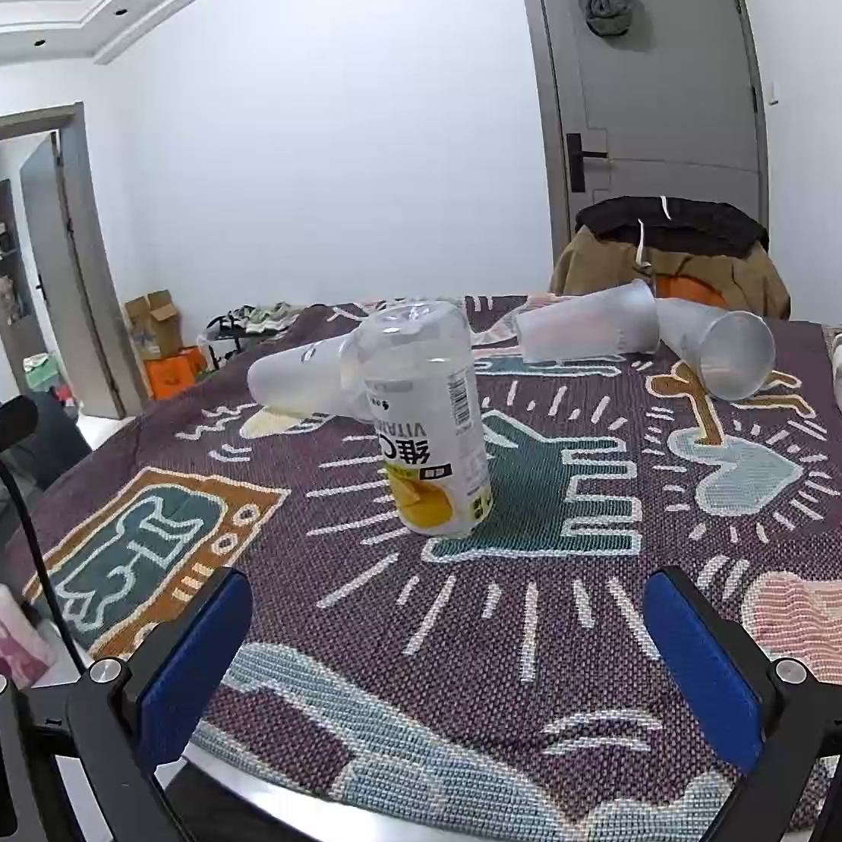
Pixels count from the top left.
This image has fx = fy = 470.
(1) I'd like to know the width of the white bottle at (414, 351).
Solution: 5.8 cm
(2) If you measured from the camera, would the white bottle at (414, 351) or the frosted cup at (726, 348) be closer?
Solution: The white bottle
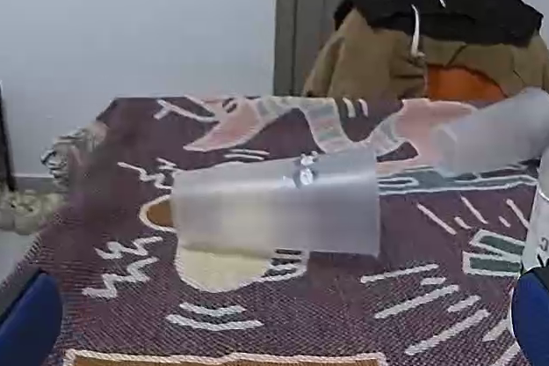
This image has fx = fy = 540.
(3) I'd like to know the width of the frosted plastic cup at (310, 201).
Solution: 6.6 cm
